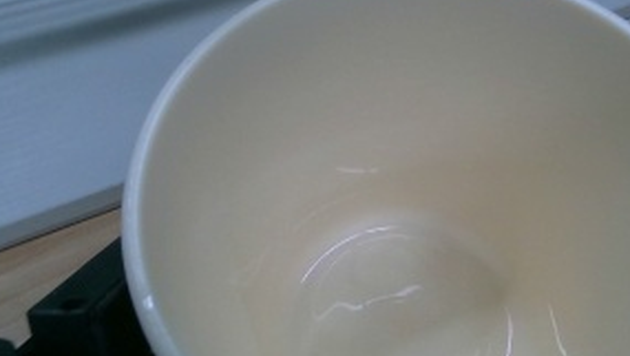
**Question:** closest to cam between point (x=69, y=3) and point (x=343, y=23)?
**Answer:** It looks like point (x=343, y=23) is nearer.

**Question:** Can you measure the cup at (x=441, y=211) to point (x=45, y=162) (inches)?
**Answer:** My estimate is 5.8 inches.

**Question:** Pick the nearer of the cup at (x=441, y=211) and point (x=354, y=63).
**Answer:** Point (x=354, y=63) is the nearer one.

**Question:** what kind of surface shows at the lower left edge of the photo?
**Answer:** A light brown surface that looks like wood.

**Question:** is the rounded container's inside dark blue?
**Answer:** no, it's cream / off-white

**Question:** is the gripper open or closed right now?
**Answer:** can't tell from this view

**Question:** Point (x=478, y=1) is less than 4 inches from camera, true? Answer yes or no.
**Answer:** yes

